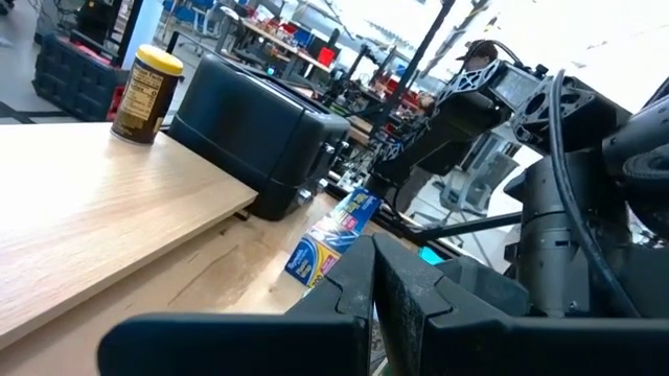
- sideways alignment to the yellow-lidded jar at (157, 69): Left by 22 cm.
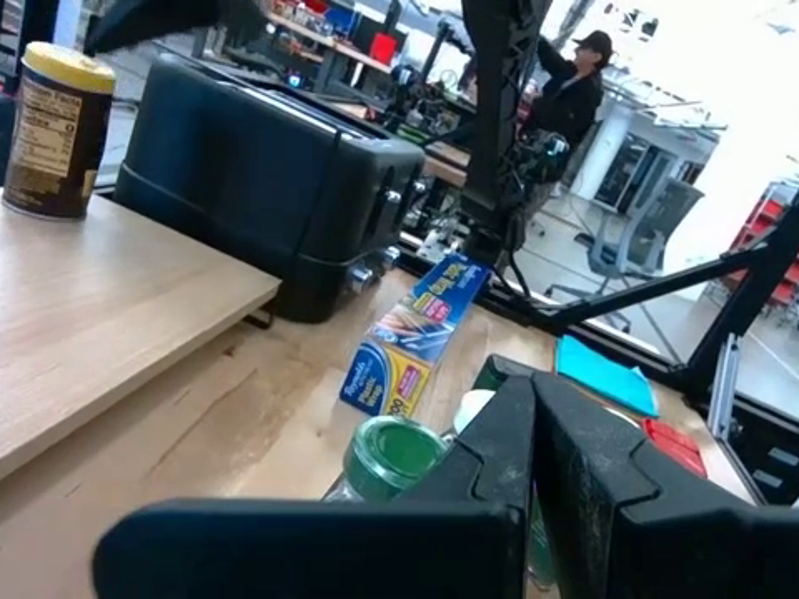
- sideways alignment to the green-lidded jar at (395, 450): Left by 4 cm.
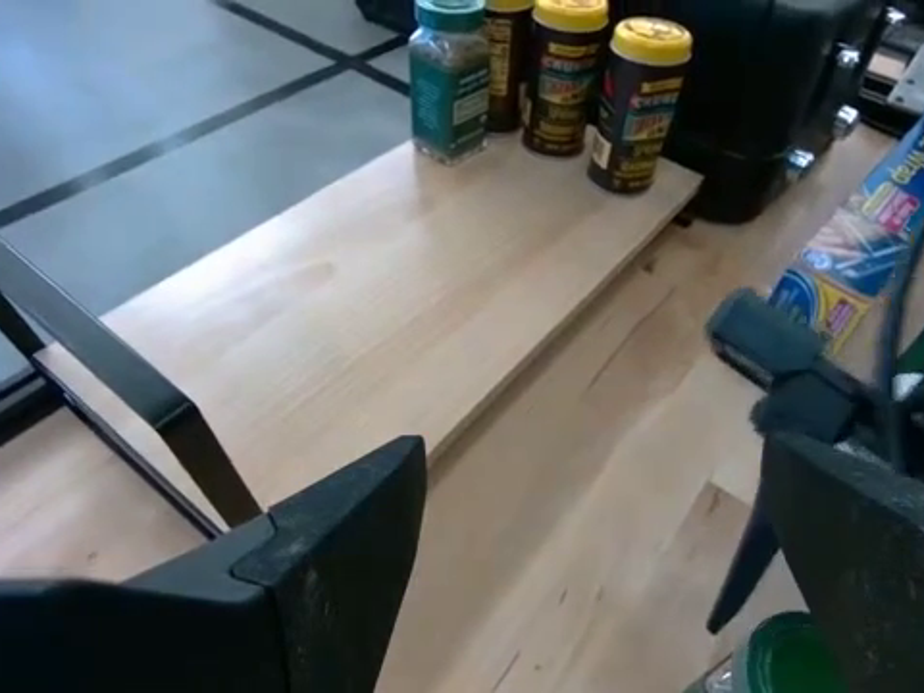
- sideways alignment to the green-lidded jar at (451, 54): Left by 6 cm.
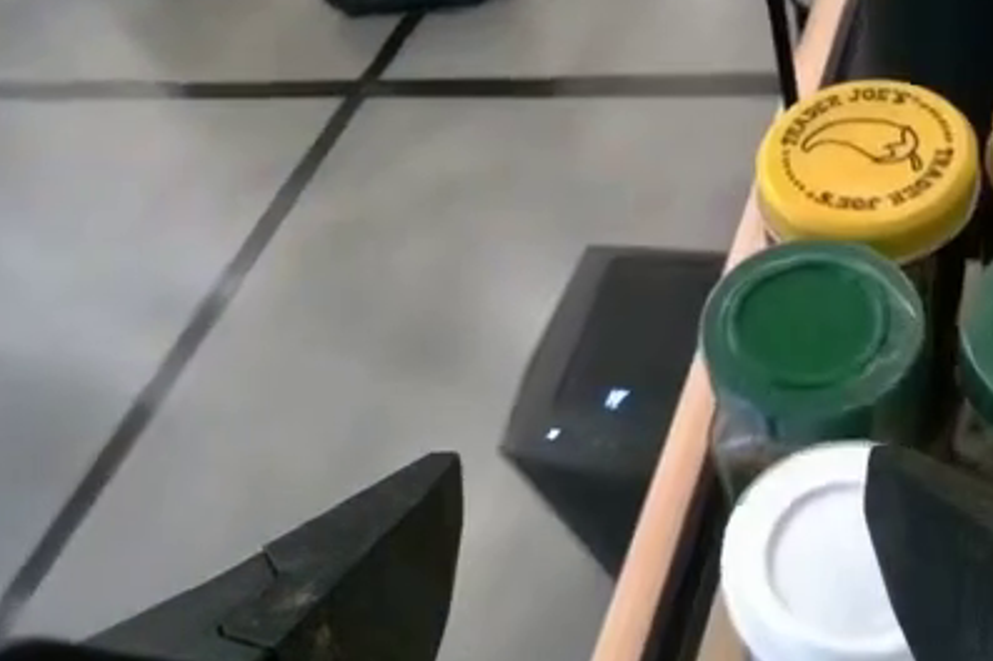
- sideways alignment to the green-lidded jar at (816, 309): Right by 3 cm.
